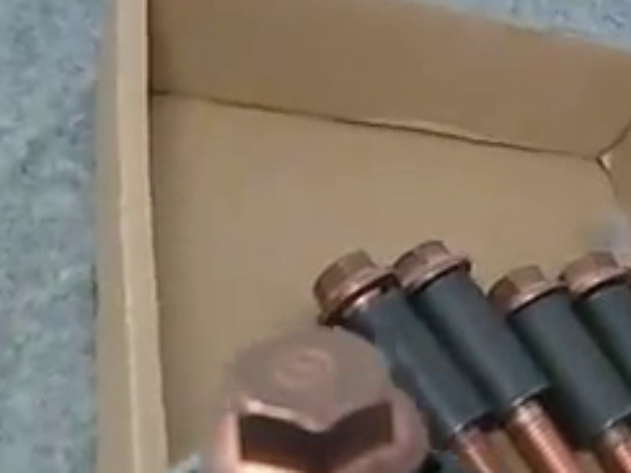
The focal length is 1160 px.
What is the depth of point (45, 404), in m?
0.23
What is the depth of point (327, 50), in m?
0.30
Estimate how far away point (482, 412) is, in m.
0.25
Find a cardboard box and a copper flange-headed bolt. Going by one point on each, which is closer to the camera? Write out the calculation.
Cardboard box: pixel (293, 120), depth ≈ 30.8 cm
Copper flange-headed bolt: pixel (598, 409), depth ≈ 26.7 cm
Compare the depths: 26.7 < 30.8
Answer: copper flange-headed bolt
